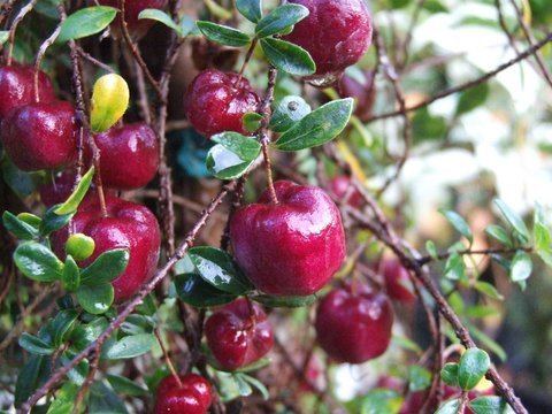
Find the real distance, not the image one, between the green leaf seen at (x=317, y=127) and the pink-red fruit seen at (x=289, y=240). ~1.6 cm
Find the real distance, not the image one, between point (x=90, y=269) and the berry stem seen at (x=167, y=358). ~2.3 cm
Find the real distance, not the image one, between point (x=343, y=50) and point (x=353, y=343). ~6.5 cm
